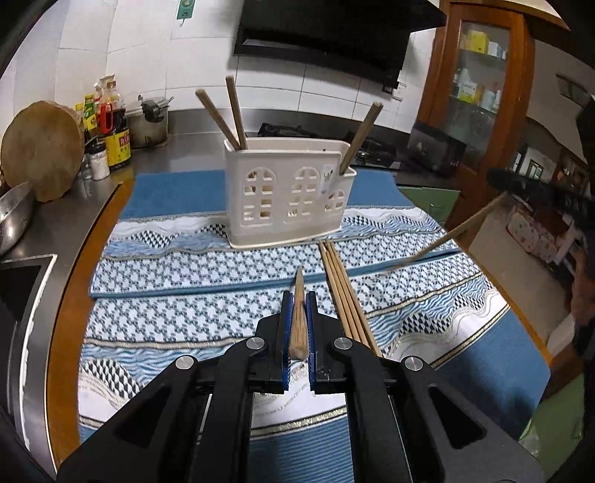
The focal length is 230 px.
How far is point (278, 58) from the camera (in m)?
0.787
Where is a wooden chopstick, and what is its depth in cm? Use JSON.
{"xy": [230, 81], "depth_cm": 16.1}
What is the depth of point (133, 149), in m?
0.671
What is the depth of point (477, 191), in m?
1.000
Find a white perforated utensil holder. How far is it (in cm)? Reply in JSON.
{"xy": [286, 190], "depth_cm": 29.3}
